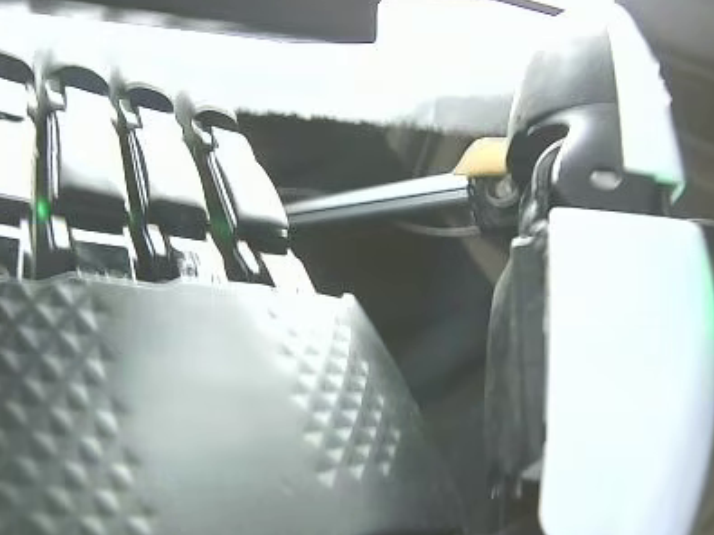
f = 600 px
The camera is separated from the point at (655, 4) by 204.1 cm.
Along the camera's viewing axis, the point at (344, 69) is 49.7 cm out.
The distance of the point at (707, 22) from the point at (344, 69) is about 198.3 cm.
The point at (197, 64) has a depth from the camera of 42.4 cm.
